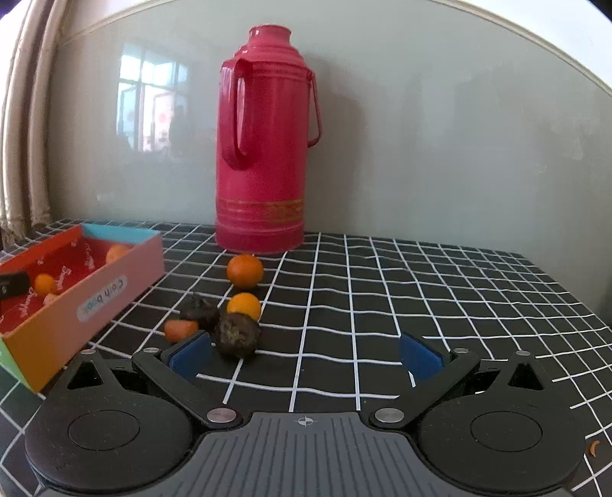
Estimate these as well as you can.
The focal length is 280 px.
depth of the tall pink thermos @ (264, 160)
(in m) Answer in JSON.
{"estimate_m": 0.376}

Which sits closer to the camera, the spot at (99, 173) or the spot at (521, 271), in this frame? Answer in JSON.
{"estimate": "spot at (521, 271)"}

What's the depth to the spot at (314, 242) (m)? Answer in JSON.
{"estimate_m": 0.476}

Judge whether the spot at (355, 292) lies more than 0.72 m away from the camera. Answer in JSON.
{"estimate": false}

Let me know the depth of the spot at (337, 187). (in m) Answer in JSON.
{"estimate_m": 0.522}

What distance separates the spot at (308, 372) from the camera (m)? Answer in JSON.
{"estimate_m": 0.212}

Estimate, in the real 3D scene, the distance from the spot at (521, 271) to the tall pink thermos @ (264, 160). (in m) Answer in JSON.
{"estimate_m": 0.492}

